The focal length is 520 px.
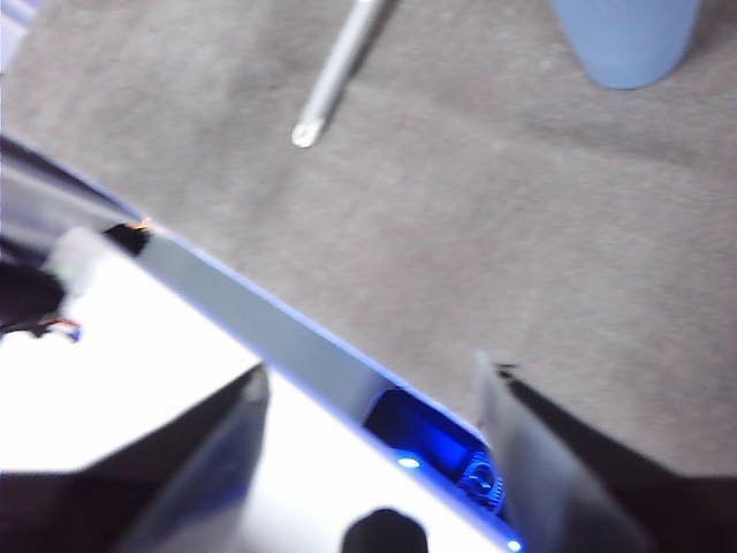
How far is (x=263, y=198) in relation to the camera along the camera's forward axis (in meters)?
0.41

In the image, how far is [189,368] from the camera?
0.41 meters

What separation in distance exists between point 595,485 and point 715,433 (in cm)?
20.5

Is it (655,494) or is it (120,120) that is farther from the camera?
(120,120)

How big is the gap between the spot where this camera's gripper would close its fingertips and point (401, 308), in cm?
19.7

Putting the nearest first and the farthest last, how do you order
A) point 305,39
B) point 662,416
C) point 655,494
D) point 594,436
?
point 655,494 → point 594,436 → point 662,416 → point 305,39

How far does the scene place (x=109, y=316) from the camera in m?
0.47

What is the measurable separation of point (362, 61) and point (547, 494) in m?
0.37

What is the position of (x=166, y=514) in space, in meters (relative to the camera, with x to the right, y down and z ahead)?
(-0.031, 0.035, 0.077)

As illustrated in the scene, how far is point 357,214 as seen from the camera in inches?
14.31

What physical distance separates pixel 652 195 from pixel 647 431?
121 millimetres

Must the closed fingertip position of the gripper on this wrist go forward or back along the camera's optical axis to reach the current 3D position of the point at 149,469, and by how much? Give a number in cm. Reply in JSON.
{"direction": "back", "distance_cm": 5.5}

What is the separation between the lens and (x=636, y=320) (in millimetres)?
265

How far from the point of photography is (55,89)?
1.988 ft

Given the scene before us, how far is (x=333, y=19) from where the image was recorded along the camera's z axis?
42.2 cm

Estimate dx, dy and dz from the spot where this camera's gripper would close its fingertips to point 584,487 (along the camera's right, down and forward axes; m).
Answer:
(0.033, 0.008, -0.052)

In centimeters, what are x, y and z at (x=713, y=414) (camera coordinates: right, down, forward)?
(15.5, 6.5, 24.1)

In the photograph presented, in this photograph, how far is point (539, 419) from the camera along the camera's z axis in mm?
100

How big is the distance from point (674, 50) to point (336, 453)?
0.29 metres

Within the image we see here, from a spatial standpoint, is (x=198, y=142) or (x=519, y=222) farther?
(x=198, y=142)

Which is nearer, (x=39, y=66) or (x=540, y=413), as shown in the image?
(x=540, y=413)

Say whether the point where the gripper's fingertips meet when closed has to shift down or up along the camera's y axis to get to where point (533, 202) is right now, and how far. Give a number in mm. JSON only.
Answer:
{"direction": "up", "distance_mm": 69}

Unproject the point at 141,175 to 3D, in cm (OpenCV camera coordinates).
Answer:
(-22.2, -9.3, 49.0)

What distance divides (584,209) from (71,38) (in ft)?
2.06

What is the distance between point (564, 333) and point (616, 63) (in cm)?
13.8

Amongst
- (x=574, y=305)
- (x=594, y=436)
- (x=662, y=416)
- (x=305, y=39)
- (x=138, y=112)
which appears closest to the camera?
(x=594, y=436)

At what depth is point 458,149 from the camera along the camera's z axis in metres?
0.34
